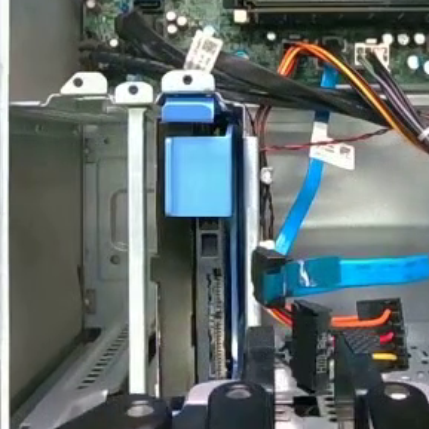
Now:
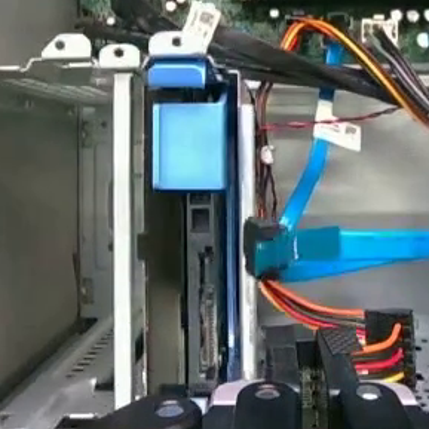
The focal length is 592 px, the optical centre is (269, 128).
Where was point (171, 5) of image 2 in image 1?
[172, 28]
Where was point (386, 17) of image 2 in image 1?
[378, 41]
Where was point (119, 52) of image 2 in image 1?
[133, 89]
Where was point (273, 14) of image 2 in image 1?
[270, 37]
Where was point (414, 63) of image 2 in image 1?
[404, 83]
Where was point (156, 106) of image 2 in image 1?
[168, 139]
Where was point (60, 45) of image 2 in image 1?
[78, 82]
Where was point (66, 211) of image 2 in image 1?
[71, 226]
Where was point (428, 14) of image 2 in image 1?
[417, 37]
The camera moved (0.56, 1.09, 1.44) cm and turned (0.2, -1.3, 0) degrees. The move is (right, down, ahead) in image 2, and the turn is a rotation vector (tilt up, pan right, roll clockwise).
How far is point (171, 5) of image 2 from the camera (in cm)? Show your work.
Same point in image 1: (172, 28)
Lens distortion: small
Without the rotation = (172, 28) rotated by (-0.2, 1.3, 0) degrees = (186, 30)
Parallax in y = 30 - 5 = 25 px
Pixels from centre = 30 - 128 = -98 px
Depth = (focal length * move down - pixels from centre * move ahead) / parallax = (592 * 1.09 - (-98) * 1.44) / 25 = (645.28 - (-141.12)) / 25 = 786.4 / 25 = 31.5 cm
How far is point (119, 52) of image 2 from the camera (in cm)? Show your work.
Same point in image 1: (133, 89)
Lens distortion: small
Without the rotation = (133, 89) rotated by (-0.2, 1.3, 0) degrees = (147, 91)
Parallax in y = 91 - 52 = 39 px
Pixels from centre = 91 - 128 = -37 px
Depth = (focal length * move down - pixels from centre * move ahead) / parallax = (592 * 1.09 - (-37) * 1.44) / 39 = (645.28 - (-53.28)) / 39 = 698.56 / 39 = 17.9 cm
